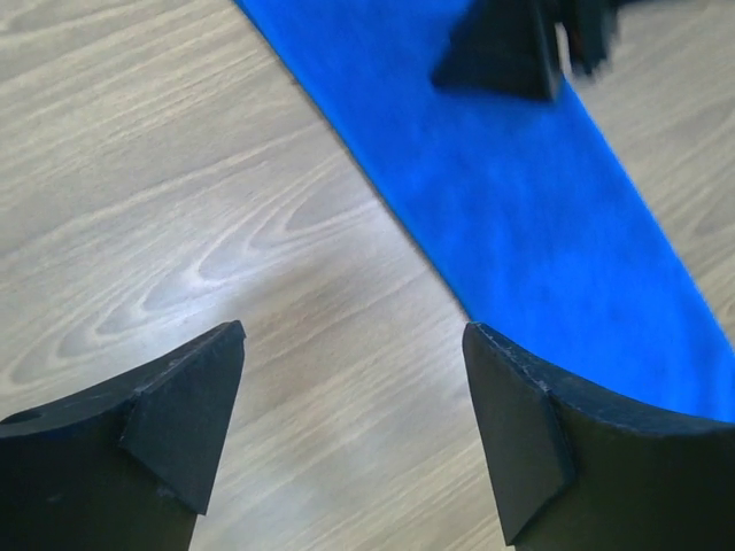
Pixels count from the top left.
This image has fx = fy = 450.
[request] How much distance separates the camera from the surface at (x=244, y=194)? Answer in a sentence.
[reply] Along the camera's viewing axis, the surface at (x=244, y=194) is 26.6 cm out.
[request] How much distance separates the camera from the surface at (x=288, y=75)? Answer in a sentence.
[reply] Along the camera's viewing axis, the surface at (x=288, y=75) is 27.3 cm out.
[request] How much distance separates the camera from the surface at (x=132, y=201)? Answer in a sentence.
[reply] Along the camera's viewing axis, the surface at (x=132, y=201) is 25.4 cm out.
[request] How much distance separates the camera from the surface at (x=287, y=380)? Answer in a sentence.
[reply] Along the camera's viewing axis, the surface at (x=287, y=380) is 26.8 cm out.
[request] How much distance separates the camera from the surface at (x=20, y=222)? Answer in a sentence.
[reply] Along the camera's viewing axis, the surface at (x=20, y=222) is 24.2 cm out.
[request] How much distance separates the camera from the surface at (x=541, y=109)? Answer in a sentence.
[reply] Along the camera's viewing axis, the surface at (x=541, y=109) is 30.3 cm out.
